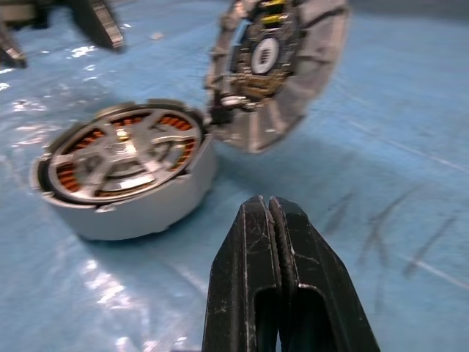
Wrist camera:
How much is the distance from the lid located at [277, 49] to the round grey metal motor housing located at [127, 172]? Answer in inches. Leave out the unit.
3.5
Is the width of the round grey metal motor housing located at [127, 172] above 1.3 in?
yes
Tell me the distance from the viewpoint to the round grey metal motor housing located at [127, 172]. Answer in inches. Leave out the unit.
5.5
